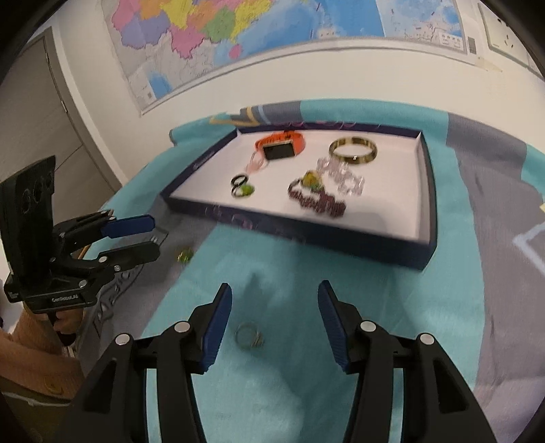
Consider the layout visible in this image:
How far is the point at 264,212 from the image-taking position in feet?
0.521

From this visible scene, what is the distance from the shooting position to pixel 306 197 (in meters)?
0.200

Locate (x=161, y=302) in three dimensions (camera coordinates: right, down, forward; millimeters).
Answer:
(-105, 62, 168)

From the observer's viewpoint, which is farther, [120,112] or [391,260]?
[120,112]

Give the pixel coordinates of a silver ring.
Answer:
[249, 336]

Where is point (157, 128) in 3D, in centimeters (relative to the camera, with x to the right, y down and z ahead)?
(-41.9, -38.5, 59.6)

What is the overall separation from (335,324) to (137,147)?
41.73 inches

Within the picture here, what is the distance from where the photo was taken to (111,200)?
15.97 inches

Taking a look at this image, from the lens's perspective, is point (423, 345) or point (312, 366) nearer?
point (423, 345)

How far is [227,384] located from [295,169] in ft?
0.749

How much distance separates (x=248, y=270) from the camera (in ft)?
0.547

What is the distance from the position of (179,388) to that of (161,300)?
14.7cm

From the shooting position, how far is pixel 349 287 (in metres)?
0.133

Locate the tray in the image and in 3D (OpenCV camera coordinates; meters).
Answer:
[307,235], at (0.025, 0.000, 0.155)

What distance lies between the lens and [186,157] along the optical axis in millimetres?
403

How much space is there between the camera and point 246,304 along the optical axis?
0.482 ft

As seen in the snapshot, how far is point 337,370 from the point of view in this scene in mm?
100

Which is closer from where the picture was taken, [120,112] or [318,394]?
[318,394]

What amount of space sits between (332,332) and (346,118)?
1.077 ft
